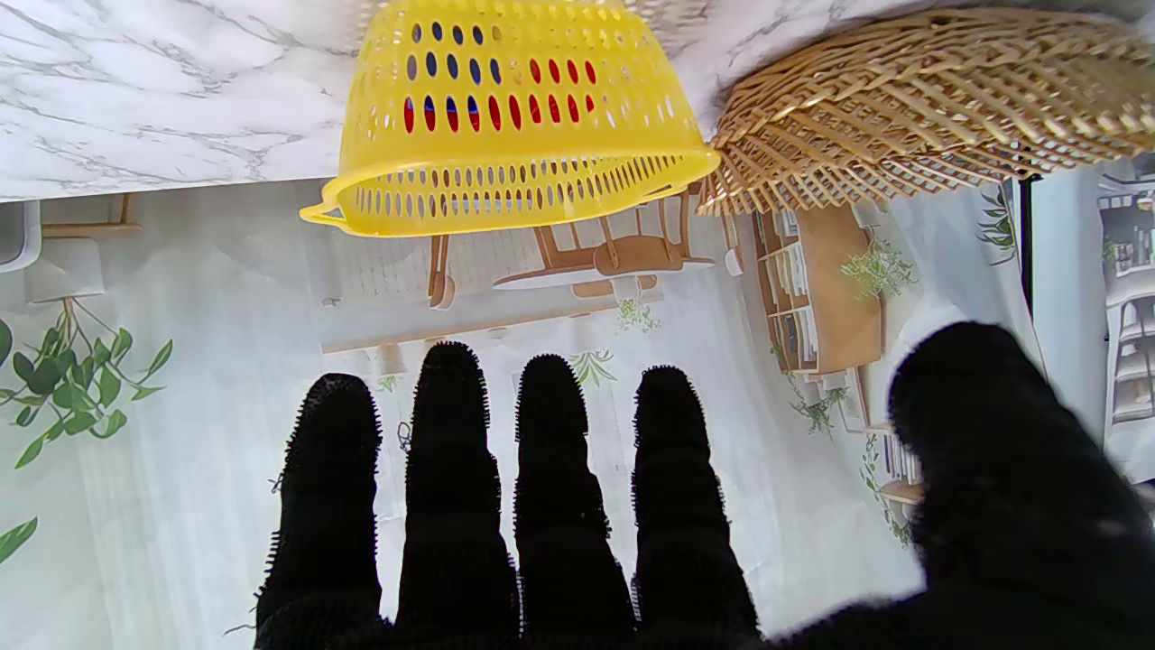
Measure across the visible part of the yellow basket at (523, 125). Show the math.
Real span: about 13.1 cm
Edges: (346, 118), (694, 118)
Span in the image = 694 - 346 = 348 px
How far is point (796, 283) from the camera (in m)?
0.994
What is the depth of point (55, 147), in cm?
26.5
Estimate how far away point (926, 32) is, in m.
0.239
